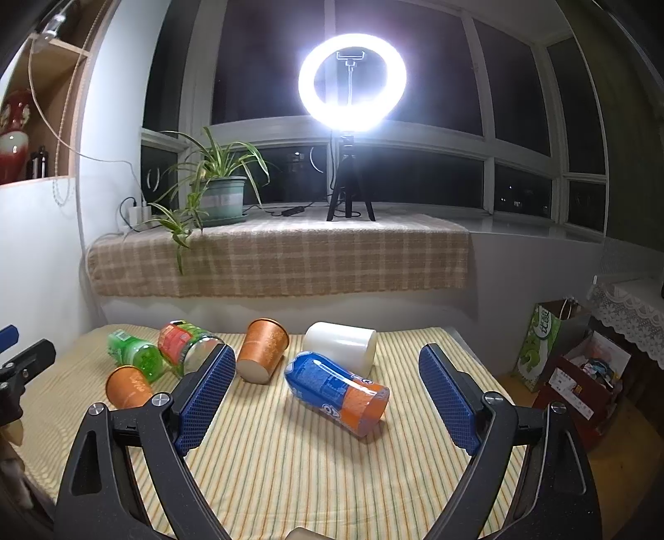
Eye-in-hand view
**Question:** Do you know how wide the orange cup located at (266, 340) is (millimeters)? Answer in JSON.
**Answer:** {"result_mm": 59}

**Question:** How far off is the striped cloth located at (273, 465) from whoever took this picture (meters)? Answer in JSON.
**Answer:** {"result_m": 0.210}

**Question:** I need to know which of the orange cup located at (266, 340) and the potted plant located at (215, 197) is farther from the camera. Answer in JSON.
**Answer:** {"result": "potted plant"}

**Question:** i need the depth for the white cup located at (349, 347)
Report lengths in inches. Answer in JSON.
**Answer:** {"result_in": 12.9}

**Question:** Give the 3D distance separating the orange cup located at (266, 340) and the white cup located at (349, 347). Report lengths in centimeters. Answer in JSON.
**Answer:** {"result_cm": 11.9}

